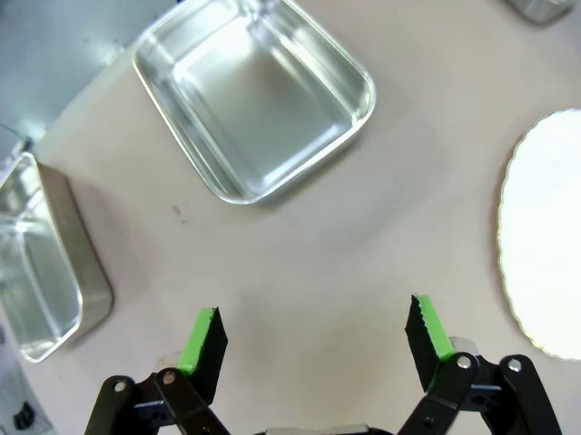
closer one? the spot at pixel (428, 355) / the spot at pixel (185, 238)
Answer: spot at pixel (428, 355)
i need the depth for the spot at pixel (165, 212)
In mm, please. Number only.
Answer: 269
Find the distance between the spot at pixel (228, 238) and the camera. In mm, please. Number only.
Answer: 258
